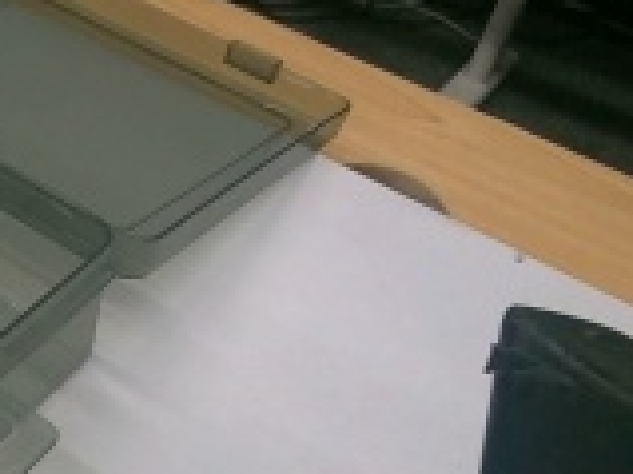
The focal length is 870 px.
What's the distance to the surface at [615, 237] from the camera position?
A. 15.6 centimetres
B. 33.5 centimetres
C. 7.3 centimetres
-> B.
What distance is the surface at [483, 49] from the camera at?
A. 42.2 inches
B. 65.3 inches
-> B.
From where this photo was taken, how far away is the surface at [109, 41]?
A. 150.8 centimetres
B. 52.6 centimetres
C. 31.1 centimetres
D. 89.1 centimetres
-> C.
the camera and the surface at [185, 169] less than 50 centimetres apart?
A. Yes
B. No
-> A.
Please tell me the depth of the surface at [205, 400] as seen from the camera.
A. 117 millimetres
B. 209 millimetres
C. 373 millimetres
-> B.
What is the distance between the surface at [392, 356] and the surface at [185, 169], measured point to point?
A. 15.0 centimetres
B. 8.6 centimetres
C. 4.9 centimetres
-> B.
